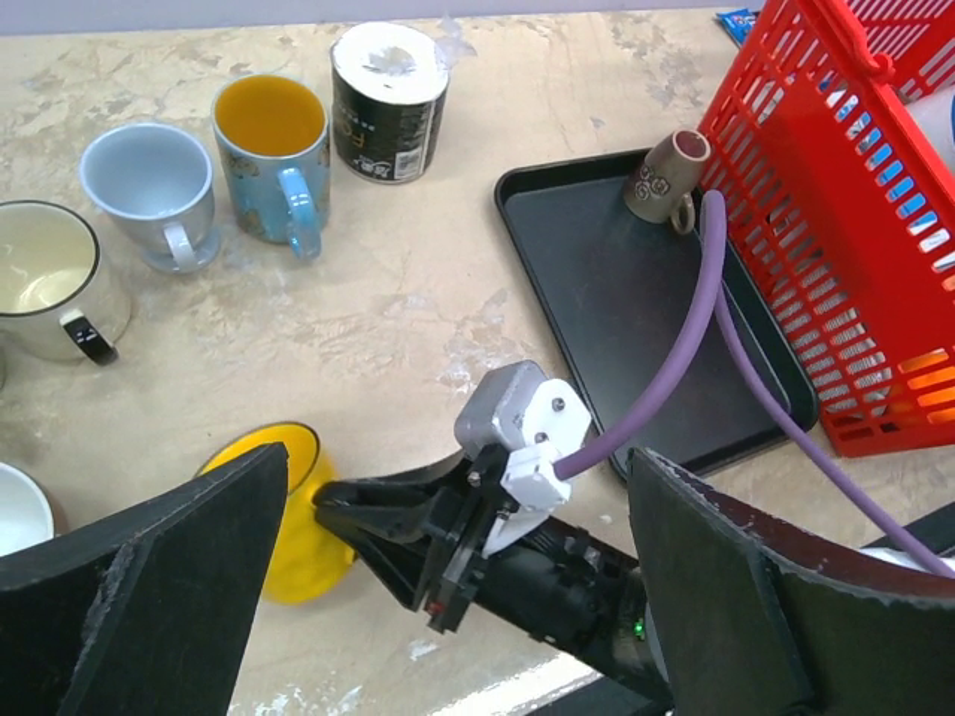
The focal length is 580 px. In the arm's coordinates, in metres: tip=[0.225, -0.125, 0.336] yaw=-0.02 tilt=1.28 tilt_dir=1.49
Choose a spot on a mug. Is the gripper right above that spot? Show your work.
Mug: pixel (309, 552)
Where the gripper would land: (406, 533)
Error right in the picture ≈ -0.048 m
Error up in the picture ≈ 0.001 m
Picture right, in the arm's axes = (cos(yaw), sin(yaw)) = (cos(-0.02), sin(-0.02)) = (1.000, -0.020)
Picture up, in the arm's axes = (-sin(yaw), cos(yaw)) = (0.020, 1.000)
Move = error right × picture right + error up × picture up = -0.048 × (1.000, -0.020) + 0.001 × (0.020, 1.000) = (-0.048, 0.002) m
Target = tip + move = (0.225, -0.125) + (-0.048, 0.002) = (0.177, -0.123) m
Distance to move = √((-0.048)² + 0.002²) = 0.048 m
Lined up (within 0.02 m)? 0.048 ≥ 0.02, so no
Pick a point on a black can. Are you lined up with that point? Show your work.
Black can: pixel (388, 84)
Where the gripper would land: (406, 533)
Error right in the picture ≈ -0.029 m
Error up in the picture ≈ 0.373 m
Picture right, in the arm's axes = (cos(yaw), sin(yaw)) = (cos(-0.02), sin(-0.02)) = (1.000, -0.020)
Picture up, in the arm's axes = (-sin(yaw), cos(yaw)) = (0.020, 1.000)
Move = error right × picture right + error up × picture up = -0.029 × (1.000, -0.020) + 0.373 × (0.020, 1.000) = (-0.022, 0.374) m
Target = tip + move = (0.225, -0.125) + (-0.022, 0.374) = (0.203, 0.249) m
Distance to move = √((-0.022)² + 0.374²) = 0.375 m
Lined up (within 0.02 m)? 0.375 ≥ 0.02, so no
